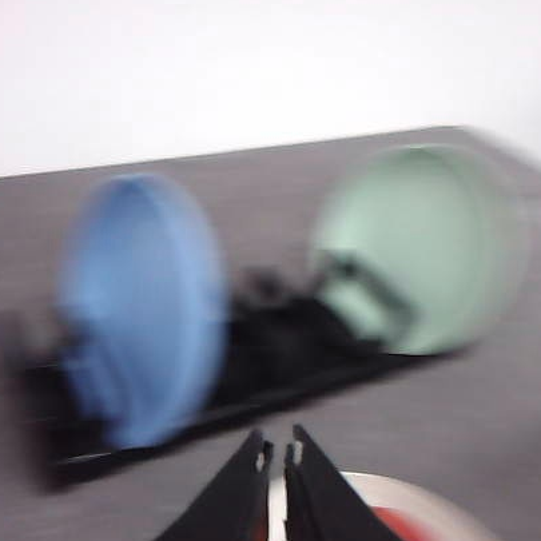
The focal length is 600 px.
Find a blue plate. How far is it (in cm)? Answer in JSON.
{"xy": [143, 297], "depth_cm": 48.4}
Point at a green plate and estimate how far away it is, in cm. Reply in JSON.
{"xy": [425, 222], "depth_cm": 59.2}
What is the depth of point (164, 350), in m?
0.459
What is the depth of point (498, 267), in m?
0.513
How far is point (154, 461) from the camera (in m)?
0.465
